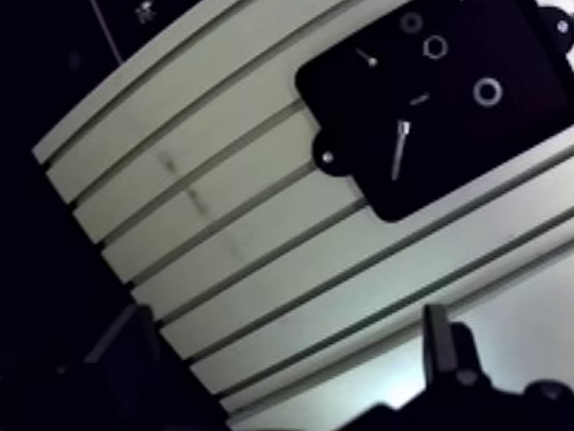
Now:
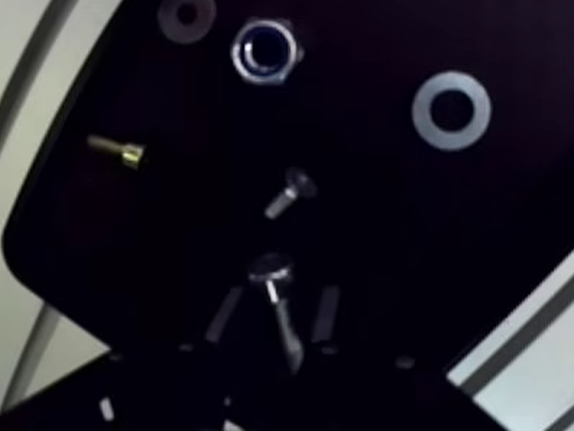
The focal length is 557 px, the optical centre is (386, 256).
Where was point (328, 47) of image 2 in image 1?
[454, 54]
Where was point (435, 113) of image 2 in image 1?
[481, 91]
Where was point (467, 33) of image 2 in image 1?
[502, 67]
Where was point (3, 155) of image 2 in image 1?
[306, 38]
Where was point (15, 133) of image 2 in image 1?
[317, 32]
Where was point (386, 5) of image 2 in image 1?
[479, 48]
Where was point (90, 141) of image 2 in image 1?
[356, 49]
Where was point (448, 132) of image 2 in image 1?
[485, 98]
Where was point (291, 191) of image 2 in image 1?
[423, 97]
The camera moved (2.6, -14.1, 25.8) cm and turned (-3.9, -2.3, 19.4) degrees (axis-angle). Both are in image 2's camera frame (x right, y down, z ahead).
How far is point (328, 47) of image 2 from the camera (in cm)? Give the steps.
Match in image 1: (454, 54)
Lens distortion: too large to triangulate
Depth by eye ≈ 15.1 cm
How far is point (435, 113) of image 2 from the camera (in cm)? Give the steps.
Match in image 1: (481, 91)
Lens distortion: too large to triangulate
Depth by eye ≈ 16.1 cm
